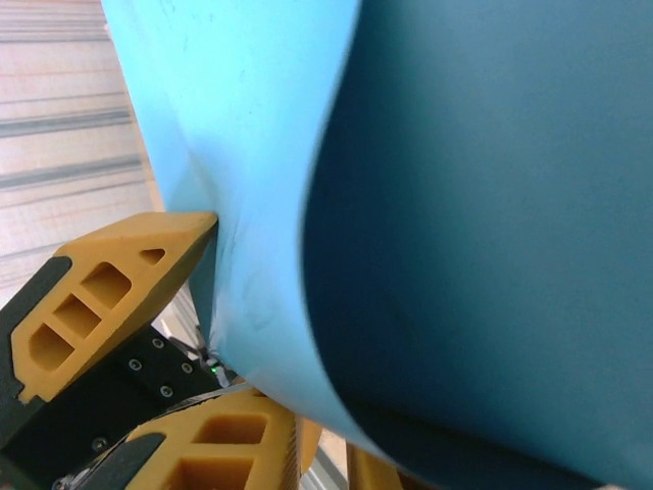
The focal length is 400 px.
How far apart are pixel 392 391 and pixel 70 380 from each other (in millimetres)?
90

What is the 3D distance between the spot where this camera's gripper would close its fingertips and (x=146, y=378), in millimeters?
91

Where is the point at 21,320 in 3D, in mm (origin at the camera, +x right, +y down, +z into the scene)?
(-81, 21, 107)

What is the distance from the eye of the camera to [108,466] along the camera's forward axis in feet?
0.184

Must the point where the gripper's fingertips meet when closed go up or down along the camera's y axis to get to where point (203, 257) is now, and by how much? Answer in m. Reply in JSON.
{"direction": "up", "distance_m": 0.029}

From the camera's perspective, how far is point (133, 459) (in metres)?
0.057

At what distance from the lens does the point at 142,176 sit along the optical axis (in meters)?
0.661

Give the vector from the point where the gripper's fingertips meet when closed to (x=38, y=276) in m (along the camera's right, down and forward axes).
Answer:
(-0.077, -0.025, 0.012)

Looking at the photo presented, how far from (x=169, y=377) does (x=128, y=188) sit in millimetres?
579

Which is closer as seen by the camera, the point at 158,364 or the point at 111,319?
the point at 111,319

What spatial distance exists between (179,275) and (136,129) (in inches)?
24.04

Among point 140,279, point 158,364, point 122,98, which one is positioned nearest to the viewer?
point 140,279

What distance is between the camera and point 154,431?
65 millimetres

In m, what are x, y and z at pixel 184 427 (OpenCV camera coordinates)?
(-0.023, 0.031, 0.066)

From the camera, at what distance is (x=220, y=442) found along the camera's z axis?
7.3 centimetres

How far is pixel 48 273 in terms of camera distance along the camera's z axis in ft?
0.346

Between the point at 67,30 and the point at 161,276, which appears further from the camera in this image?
the point at 67,30

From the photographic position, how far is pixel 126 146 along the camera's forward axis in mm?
634

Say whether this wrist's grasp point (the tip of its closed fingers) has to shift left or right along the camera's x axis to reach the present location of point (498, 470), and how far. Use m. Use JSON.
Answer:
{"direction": "right", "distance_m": 0.023}

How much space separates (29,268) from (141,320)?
0.640 meters

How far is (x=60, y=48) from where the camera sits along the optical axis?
0.552m

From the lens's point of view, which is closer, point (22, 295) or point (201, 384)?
point (22, 295)

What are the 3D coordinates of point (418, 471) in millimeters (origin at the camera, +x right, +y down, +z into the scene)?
(14, 33, 58)

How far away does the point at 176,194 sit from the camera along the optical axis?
0.136 m

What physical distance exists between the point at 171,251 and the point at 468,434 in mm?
80

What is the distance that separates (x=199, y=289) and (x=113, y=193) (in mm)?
598

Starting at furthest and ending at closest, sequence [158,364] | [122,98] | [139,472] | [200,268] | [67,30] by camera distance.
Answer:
[122,98] → [67,30] → [158,364] → [200,268] → [139,472]
